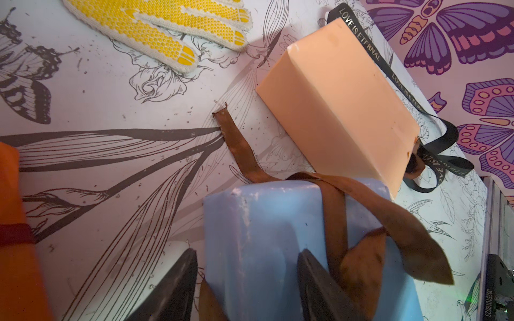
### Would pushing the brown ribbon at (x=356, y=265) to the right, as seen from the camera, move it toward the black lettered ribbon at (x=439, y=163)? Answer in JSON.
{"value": "yes"}

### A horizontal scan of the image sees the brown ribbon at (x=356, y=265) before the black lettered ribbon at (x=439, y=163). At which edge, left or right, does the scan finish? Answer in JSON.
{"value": "right"}

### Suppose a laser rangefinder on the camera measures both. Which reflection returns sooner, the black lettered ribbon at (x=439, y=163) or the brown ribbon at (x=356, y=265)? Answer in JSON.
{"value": "the brown ribbon"}

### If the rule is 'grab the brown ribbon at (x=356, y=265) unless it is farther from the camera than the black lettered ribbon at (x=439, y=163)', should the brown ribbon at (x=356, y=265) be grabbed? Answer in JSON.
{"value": "yes"}

